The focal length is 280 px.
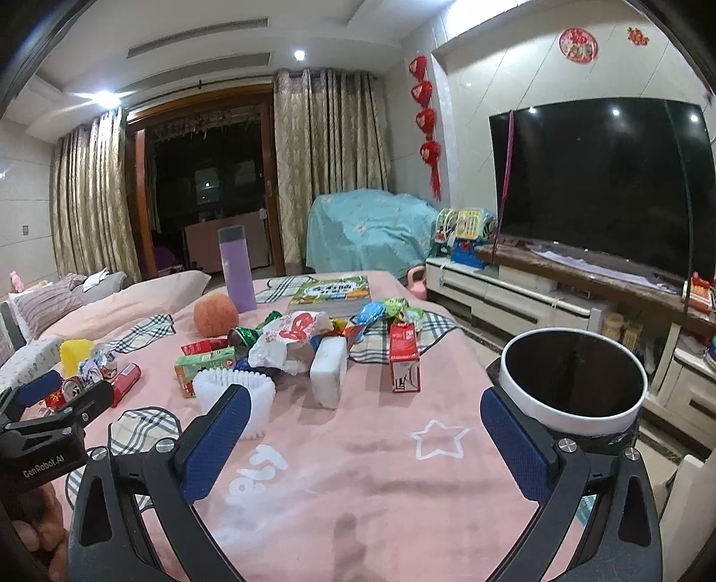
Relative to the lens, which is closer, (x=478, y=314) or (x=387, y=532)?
(x=387, y=532)

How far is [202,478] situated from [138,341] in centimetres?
59.6

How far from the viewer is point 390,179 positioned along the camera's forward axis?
8.661 ft

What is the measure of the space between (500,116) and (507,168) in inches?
13.16

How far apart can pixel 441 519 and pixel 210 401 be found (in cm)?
22.3

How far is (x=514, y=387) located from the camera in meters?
0.240

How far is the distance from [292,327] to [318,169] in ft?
8.047

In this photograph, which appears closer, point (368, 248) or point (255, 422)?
point (255, 422)

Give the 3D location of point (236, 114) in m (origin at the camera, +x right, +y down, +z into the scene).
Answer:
(-1.498, -2.253, 2.385)

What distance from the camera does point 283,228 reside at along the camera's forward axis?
2.402 metres

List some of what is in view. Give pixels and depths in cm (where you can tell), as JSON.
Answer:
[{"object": "bin", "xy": [573, 381], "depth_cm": 32.1}, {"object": "dark television", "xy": [600, 184]}]

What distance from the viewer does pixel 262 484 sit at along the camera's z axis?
185mm

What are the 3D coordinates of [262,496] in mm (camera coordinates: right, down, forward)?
(-82, 152, 173)

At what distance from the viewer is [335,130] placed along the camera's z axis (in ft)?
7.413

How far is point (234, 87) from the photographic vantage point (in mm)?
1818

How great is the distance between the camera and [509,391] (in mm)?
247

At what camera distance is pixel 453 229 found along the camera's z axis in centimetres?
171.1

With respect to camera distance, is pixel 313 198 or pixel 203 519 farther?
pixel 313 198
